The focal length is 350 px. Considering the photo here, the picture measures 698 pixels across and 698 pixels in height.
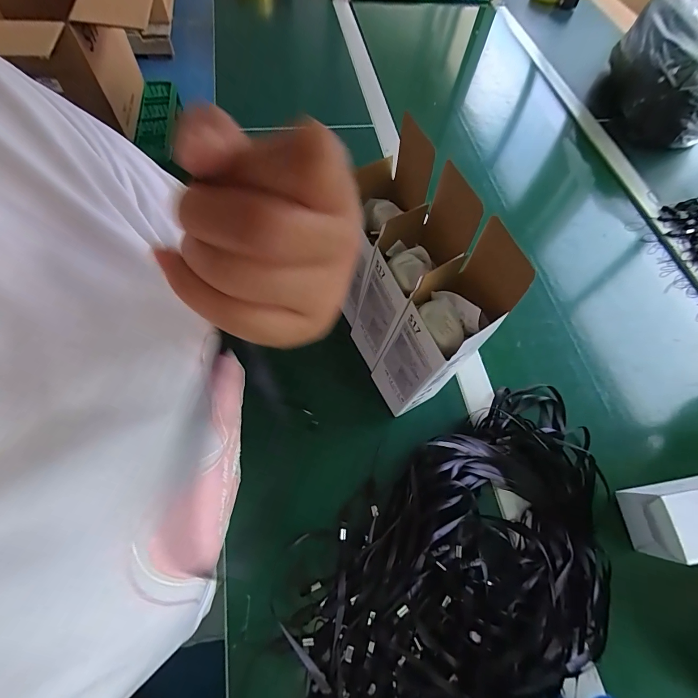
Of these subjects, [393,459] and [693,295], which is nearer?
[393,459]

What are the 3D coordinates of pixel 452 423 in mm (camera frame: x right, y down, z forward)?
(123, 89, 421)

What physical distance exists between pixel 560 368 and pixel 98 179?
0.53 metres

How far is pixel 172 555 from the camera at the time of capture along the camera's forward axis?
0.20m

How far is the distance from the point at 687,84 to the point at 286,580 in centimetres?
104.1

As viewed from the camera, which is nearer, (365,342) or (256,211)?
(256,211)

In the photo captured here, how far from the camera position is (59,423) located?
169 millimetres

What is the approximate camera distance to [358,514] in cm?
37.7

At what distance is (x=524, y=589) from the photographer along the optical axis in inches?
13.47

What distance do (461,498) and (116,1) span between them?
5.130 ft

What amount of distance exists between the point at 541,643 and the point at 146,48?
2.80 m

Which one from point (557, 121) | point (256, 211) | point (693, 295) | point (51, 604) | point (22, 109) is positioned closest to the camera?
point (256, 211)

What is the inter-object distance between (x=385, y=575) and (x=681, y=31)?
3.539ft

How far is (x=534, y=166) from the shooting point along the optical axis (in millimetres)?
1138

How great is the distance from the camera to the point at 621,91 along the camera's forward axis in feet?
2.46

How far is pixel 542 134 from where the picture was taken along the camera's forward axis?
3.276ft

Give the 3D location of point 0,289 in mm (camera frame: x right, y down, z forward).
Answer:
(-161, -27, 163)

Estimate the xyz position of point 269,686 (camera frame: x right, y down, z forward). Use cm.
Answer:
(-7.0, 29.8, 31.2)

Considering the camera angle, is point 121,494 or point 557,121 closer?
point 121,494

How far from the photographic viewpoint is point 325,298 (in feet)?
0.47

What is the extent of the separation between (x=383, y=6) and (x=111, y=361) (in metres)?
1.18

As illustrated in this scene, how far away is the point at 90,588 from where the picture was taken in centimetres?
16.1

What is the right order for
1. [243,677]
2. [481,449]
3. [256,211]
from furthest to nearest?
[481,449]
[243,677]
[256,211]
